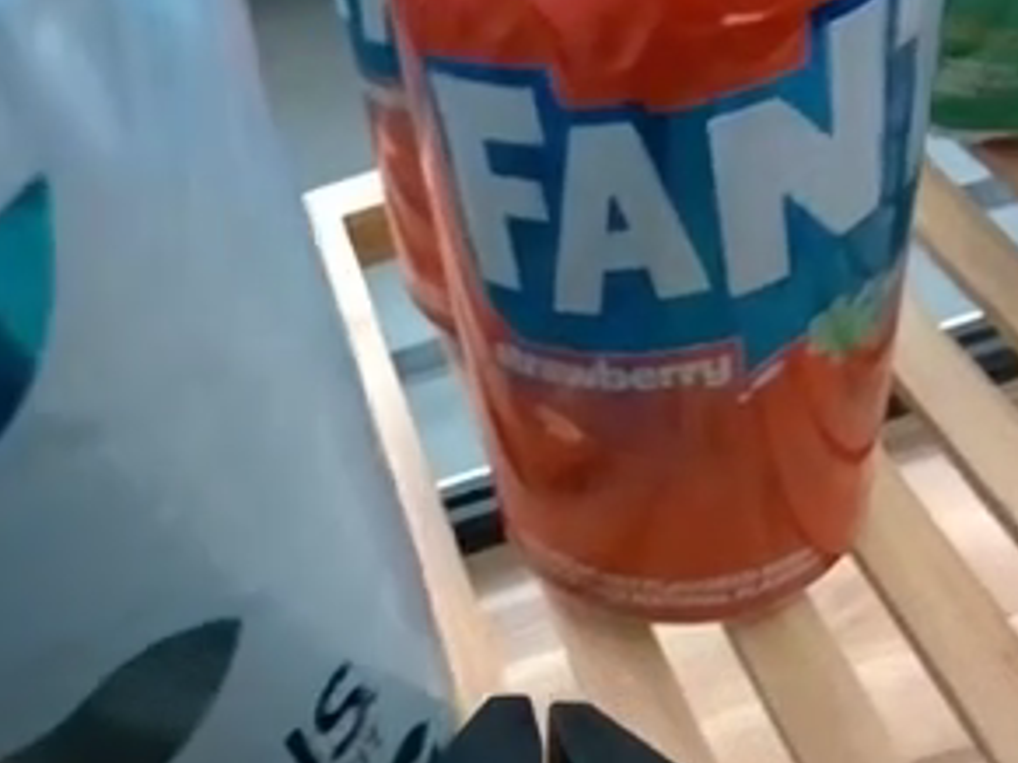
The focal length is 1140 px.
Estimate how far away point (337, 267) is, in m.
0.282
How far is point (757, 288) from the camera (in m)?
0.133
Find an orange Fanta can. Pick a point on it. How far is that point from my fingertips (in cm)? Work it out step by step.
Where the fingertips would meet: at (542, 747), depth: about 11.0 cm
Orange Fanta can: at (662, 54), depth: about 11.2 cm
Ahead = object depth - fingertip depth = 11.2 - 11.0 = 0.2 cm
Right of the fingertips: about 1.2 cm
Down from the fingertips: about -6.8 cm
Distance = sqrt(ahead^2 + right^2 + down^2) = sqrt(0.2^2 + 1.2^2 + (-6.8)^2) = 6.9 cm
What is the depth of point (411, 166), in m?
0.214
